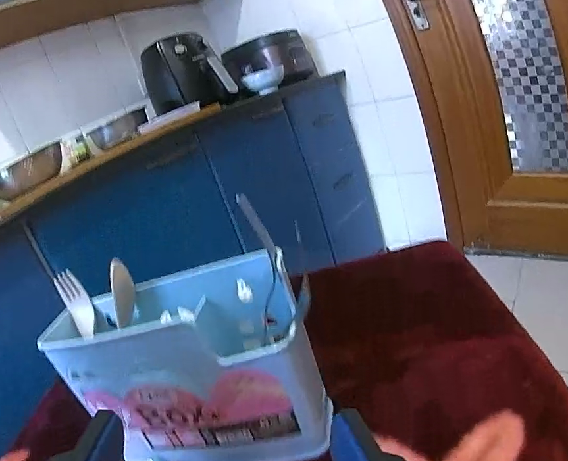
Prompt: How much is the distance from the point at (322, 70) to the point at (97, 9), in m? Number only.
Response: 0.869

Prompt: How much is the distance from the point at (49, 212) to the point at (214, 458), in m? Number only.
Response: 0.599

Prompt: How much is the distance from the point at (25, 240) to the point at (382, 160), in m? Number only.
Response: 1.319

